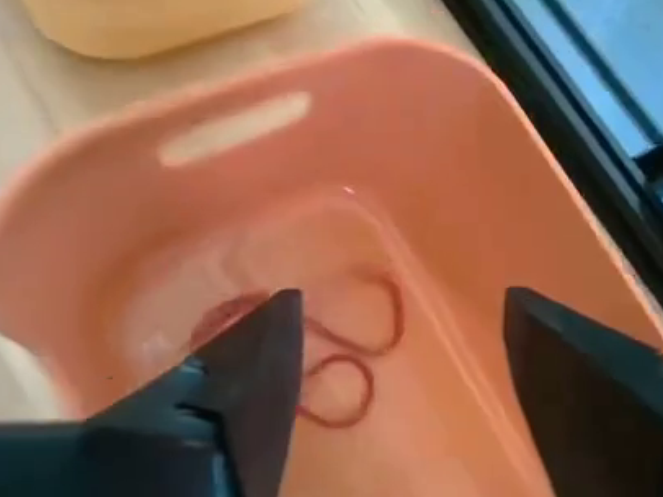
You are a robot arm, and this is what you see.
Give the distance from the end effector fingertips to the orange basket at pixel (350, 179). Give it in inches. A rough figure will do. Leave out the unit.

4

